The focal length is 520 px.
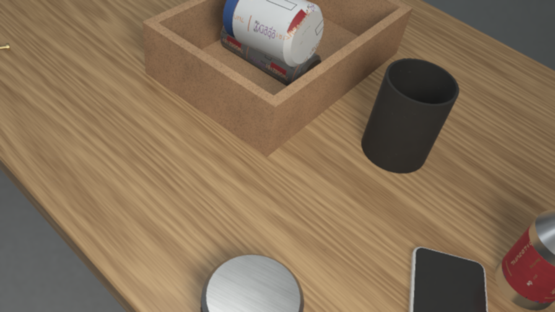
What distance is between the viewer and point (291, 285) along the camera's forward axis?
43.2cm

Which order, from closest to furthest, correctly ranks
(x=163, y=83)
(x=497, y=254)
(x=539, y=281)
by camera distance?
(x=539, y=281)
(x=497, y=254)
(x=163, y=83)

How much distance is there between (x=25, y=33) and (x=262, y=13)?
0.330m

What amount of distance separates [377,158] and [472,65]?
0.929 ft

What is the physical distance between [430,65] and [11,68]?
19.38 inches

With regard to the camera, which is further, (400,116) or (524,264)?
(400,116)

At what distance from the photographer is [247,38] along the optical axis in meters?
0.590

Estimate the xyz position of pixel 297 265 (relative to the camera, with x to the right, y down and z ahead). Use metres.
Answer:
(0.018, 0.103, 0.487)

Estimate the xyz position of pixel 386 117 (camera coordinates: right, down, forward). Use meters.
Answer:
(0.116, -0.041, 0.547)

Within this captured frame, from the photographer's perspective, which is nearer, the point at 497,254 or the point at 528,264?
the point at 528,264

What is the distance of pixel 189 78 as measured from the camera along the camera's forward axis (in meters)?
0.594

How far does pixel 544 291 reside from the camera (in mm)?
463

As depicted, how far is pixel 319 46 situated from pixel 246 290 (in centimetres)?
41.9

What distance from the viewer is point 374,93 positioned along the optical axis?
684 mm

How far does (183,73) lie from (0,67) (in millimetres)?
226

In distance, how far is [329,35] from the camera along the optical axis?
0.759m

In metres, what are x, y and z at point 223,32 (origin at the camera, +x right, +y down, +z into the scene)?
(-0.069, -0.160, 0.666)

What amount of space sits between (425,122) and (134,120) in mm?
322

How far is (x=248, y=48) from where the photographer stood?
651 millimetres

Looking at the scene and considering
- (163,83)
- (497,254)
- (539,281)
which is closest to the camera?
(539,281)

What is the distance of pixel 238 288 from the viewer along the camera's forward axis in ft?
1.390

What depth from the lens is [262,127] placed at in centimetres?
55.4
